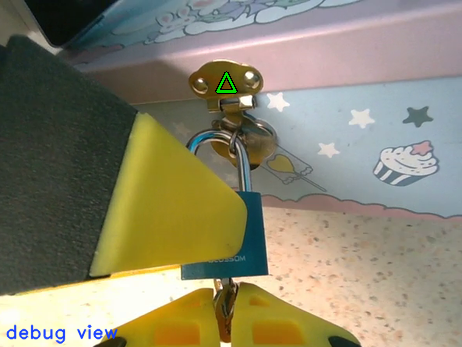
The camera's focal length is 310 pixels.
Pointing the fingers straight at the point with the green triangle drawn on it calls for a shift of 0.0 centimetres right and 6.1 centimetres up.
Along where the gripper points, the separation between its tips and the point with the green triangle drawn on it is 2.6 centimetres.
